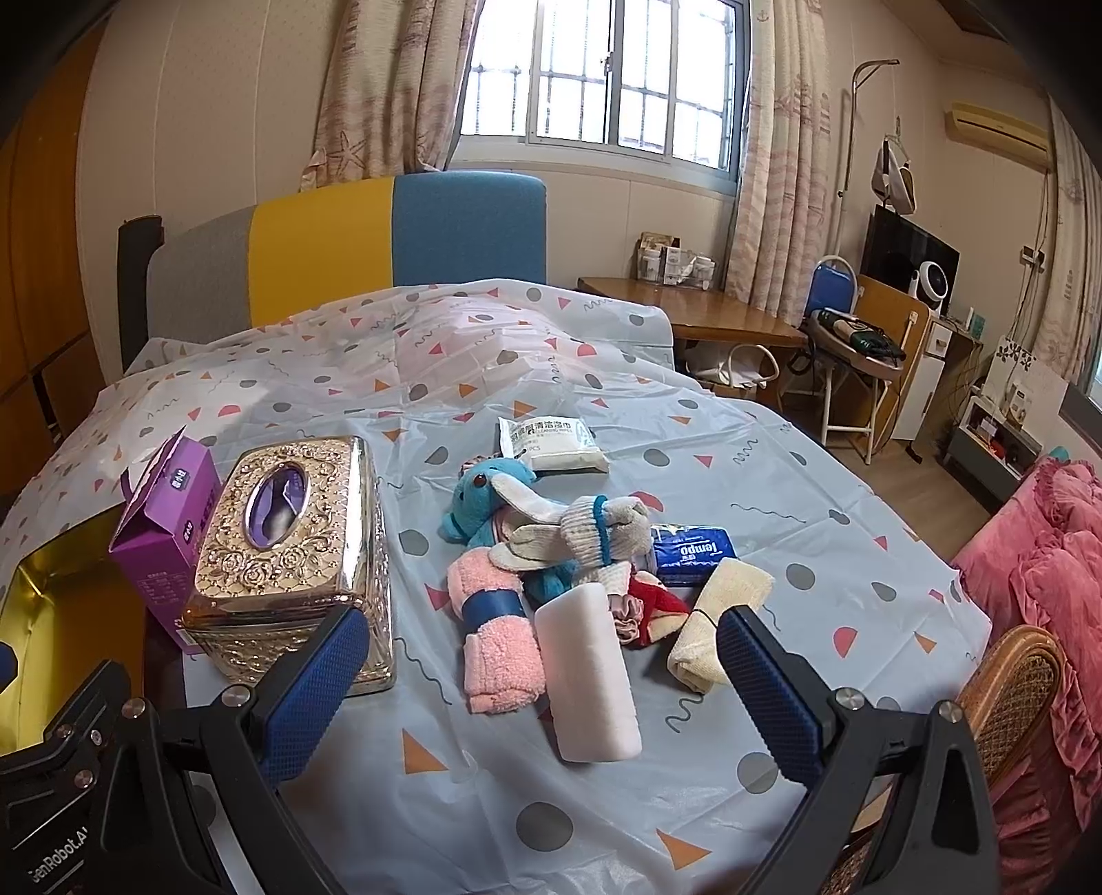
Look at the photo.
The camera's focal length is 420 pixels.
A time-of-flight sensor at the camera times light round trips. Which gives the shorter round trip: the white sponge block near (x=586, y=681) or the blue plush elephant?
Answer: the white sponge block
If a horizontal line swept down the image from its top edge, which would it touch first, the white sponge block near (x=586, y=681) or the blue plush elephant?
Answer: the blue plush elephant
